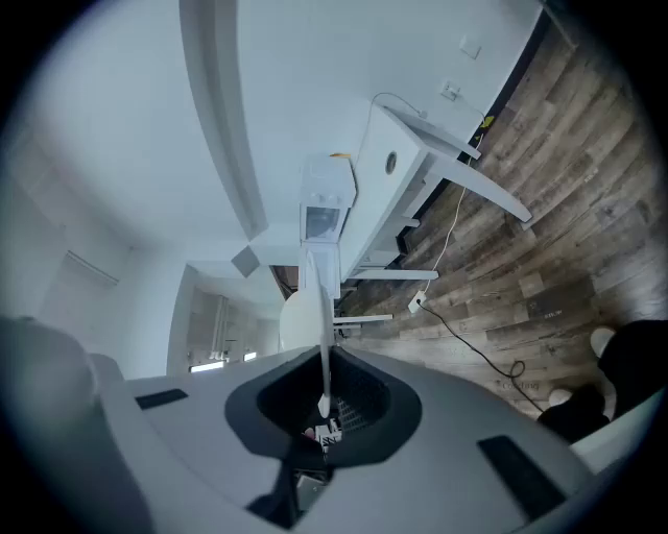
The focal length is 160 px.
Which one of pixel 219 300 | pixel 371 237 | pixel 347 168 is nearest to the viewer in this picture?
pixel 371 237

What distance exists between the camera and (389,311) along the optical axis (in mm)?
1728

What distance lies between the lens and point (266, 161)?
30.88 inches

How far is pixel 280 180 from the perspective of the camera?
3.020 feet

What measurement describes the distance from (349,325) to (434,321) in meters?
1.740

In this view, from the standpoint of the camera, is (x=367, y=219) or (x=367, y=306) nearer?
(x=367, y=219)

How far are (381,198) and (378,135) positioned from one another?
24.4cm

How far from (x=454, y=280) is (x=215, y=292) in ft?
12.135

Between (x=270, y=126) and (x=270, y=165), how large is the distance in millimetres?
235

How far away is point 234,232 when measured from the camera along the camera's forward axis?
1.106 metres

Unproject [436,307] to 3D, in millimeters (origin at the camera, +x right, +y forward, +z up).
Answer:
(788, 1070, -308)

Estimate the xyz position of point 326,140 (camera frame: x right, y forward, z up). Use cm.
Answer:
(-4.3, 70.7, 67.8)

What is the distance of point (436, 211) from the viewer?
3.521ft

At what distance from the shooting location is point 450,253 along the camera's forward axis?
37.97 inches

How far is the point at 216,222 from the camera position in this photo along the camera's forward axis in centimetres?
98.3

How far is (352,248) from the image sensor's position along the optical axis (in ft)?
2.407
